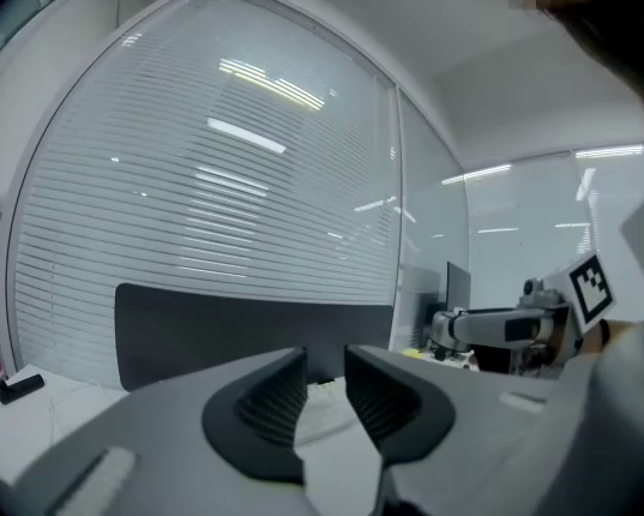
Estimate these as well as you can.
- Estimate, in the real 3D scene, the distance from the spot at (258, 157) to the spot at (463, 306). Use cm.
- Approximately 125.4 cm
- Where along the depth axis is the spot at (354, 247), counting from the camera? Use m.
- Approximately 0.591 m
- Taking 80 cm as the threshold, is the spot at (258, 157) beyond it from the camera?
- No
